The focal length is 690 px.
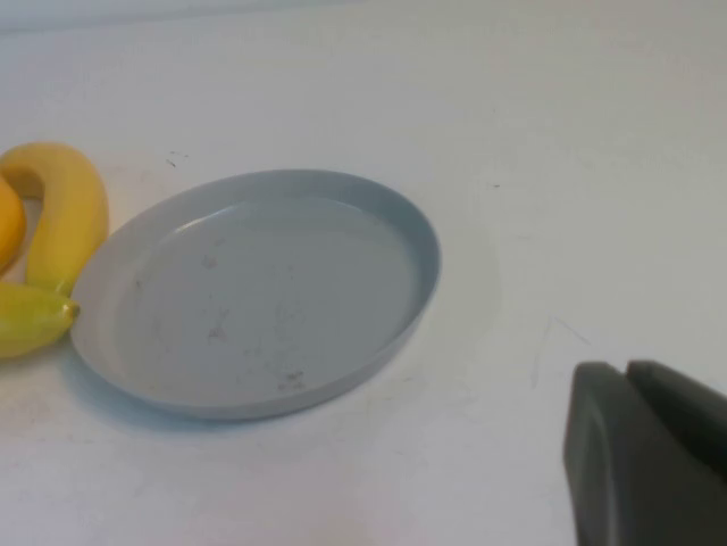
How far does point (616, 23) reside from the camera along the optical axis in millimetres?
603

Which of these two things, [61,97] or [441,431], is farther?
[61,97]

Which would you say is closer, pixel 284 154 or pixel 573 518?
pixel 573 518

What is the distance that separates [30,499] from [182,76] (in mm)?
426

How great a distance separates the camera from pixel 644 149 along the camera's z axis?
0.440m

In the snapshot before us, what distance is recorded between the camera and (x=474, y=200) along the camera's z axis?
0.414 m

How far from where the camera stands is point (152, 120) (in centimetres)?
54.7

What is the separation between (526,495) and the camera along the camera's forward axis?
26.0cm

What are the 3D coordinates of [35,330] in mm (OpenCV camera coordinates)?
(-152, 20, 324)

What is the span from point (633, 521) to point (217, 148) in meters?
0.465

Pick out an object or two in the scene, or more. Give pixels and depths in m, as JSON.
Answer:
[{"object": "round shallow grey plate", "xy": [255, 290], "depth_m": 0.365}]

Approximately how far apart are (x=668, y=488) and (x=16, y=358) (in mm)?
340

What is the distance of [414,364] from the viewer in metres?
0.316

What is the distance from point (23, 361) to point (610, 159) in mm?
356

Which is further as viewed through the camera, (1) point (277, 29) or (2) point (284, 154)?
(1) point (277, 29)

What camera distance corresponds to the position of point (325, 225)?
1.324ft

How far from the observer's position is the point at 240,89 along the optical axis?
57.5 cm

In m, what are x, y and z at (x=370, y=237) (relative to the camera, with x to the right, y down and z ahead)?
(0.005, -0.029, 0.390)
